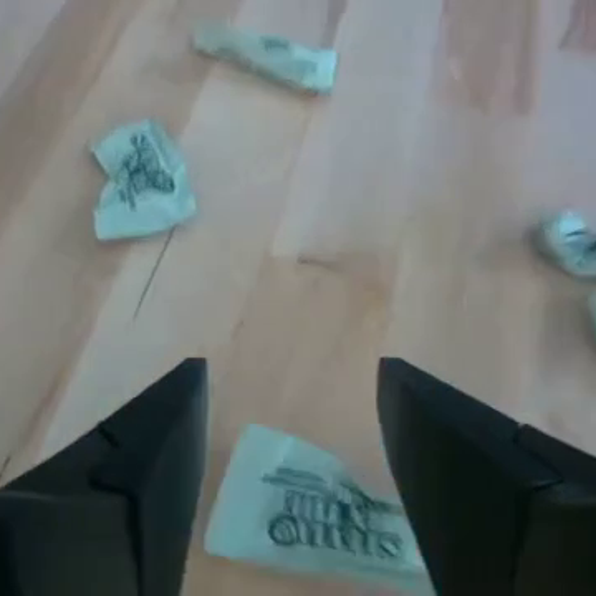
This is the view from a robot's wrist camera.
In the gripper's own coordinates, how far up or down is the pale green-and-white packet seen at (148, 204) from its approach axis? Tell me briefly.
Go 2.1 cm up.
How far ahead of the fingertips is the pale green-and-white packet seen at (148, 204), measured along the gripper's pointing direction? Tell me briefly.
Estimated 8.2 cm.
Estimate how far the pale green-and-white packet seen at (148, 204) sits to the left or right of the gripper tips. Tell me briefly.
About 4.5 cm to the left, I think.
